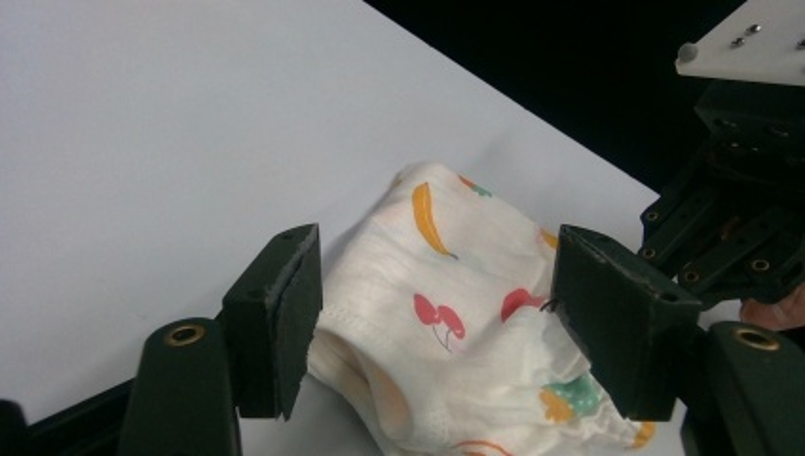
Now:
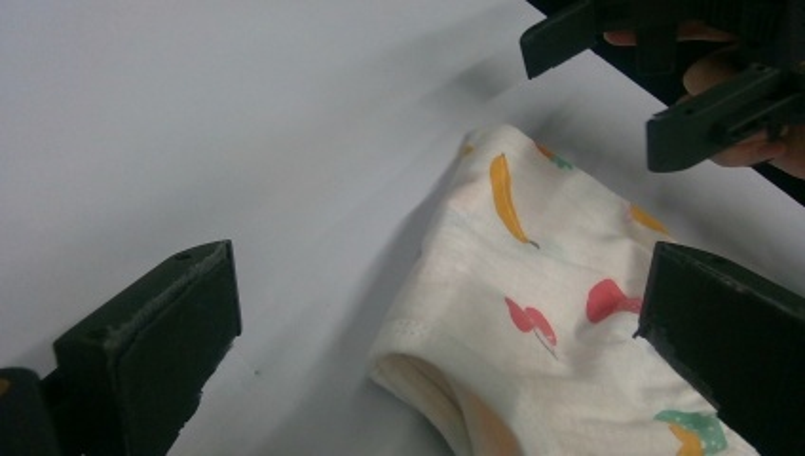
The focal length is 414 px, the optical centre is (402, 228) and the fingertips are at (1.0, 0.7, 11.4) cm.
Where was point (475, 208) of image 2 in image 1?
[397, 223]
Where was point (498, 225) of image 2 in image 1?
[418, 238]
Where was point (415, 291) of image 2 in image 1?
[333, 284]
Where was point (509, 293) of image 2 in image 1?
[424, 292]
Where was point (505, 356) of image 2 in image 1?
[413, 342]
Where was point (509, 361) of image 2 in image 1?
[413, 343]
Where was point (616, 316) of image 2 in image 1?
[521, 310]
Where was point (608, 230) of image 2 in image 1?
[524, 249]
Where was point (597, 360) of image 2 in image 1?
[496, 347]
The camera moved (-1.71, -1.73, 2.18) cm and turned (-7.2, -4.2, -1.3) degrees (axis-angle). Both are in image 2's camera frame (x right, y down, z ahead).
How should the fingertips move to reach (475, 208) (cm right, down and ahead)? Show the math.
Match in image 1: (397, 223)
Lens distortion: small
Corrected for the turn = (397, 223) rotated by (7.2, 4.2, 1.3) degrees = (428, 171)
Disparity in x = 428 − 475 = -47 px
Pixels from centre = 428 − 402 = 26 px
Depth = (focal length × move right − pixels from centre × move ahead) ÷ disparity = (414 × (-1.71) − 26 × 2.18) ÷ (-47) = (-707.94 − 56.68) ÷ (-47) = -764.62 ÷ (-47) = 16.3 cm
Right of the camera = (x − centre x) × depth ÷ focal length = (475 − 402) × 16.3 ÷ 414 = 2.9 cm
Down from the camera = (y − centre y) × depth ÷ focal length = (208 − 228) × 16.3 ÷ 414 = -0.8 cm
Offset = (right, down, depth) − fingertips = (2.9, -0.8, 16.3) − (1.0, 0.7, 11.4) = (1.9, -1.5, 4.9) cm
Between the fingers? no
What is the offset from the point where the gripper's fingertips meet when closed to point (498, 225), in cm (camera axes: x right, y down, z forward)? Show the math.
Match in image 1: (418, 238)
Lens distortion: small
Corrected for the turn = (418, 238) rotated by (7.2, 4.2, 1.3) degrees = (449, 186)
Disparity in x = 449 − 498 = -49 px
Pixels from centre = 449 − 402 = 47 px
Depth = (focal length × move right − pixels from centre × move ahead) ÷ disparity = (414 × (-1.71) − 47 × 2.18) ÷ (-49) = (-707.94 − 102.46) ÷ (-49) = -810.4 ÷ (-49) = 16.5 cm
Right of the camera = (x − centre x) × depth ÷ focal length = (498 − 402) × 16.5 ÷ 414 = 3.8 cm
Down from the camera = (y − centre y) × depth ÷ focal length = (225 − 228) × 16.5 ÷ 414 = -0.1 cm
Offset = (right, down, depth) − fingertips = (3.8, -0.1, 16.5) − (1.0, 0.7, 11.4) = (2.8, -0.8, 5.1) cm
Between the fingers? no
